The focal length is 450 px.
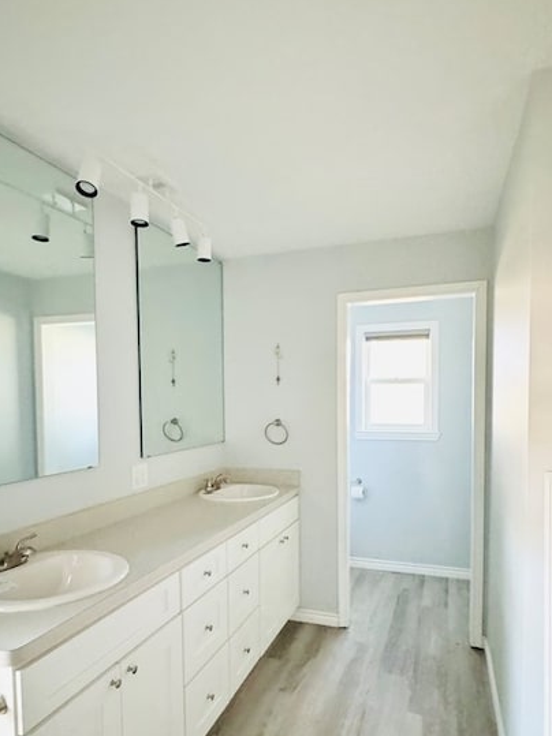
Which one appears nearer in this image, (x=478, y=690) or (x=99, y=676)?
(x=99, y=676)

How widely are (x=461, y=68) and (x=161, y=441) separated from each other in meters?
1.98

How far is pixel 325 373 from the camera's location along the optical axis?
2867 mm

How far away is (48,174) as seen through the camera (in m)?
1.88

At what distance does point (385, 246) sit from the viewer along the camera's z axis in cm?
283

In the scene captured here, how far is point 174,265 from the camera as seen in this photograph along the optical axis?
8.62ft

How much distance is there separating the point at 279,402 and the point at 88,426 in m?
1.32

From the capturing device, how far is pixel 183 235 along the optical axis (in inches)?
85.3

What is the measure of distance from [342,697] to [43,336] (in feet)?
7.00

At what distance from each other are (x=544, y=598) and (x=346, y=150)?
5.70ft

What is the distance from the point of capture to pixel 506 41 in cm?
132

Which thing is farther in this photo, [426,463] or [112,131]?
[426,463]

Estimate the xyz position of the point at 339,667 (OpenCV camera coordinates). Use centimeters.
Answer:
(35, 165, 227)

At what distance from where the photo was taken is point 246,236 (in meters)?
2.76

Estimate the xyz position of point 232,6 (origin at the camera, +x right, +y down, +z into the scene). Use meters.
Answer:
(-0.10, -0.86, 1.21)

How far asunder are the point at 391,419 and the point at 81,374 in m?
2.70

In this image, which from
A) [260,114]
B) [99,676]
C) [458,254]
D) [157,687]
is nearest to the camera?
[99,676]

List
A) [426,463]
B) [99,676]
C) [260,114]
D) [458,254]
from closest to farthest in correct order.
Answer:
[99,676], [260,114], [458,254], [426,463]

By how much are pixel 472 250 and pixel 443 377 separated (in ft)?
4.32

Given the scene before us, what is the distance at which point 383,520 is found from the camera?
3.74 metres

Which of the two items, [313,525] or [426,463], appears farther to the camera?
[426,463]

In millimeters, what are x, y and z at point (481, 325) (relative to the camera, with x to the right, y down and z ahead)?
(1175, -215, 2596)

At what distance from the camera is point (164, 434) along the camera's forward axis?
2.45m
